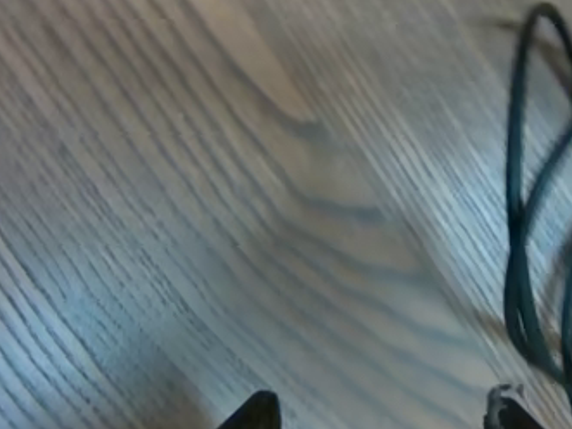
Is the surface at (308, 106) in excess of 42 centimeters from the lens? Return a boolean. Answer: False
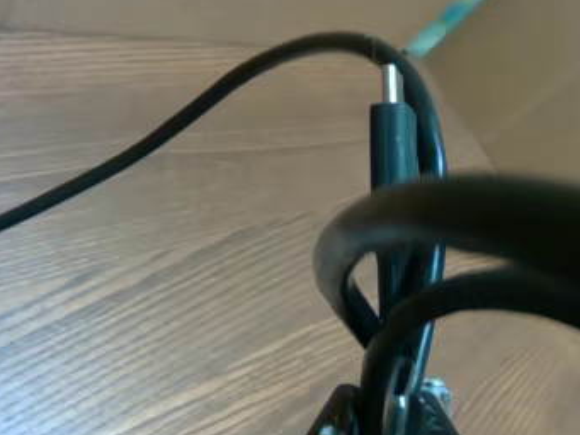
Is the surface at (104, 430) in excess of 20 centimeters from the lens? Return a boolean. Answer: True
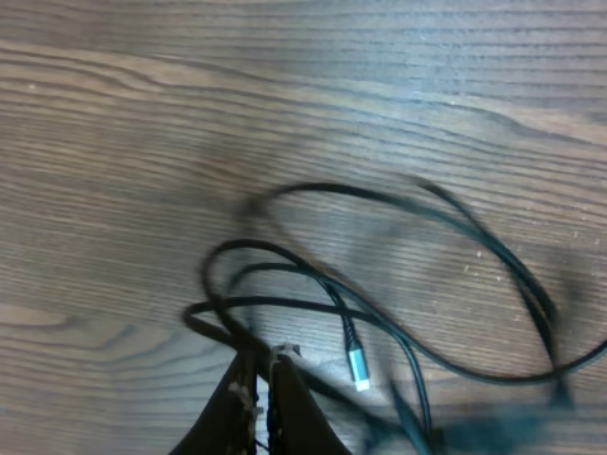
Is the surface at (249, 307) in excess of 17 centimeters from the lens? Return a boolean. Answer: True
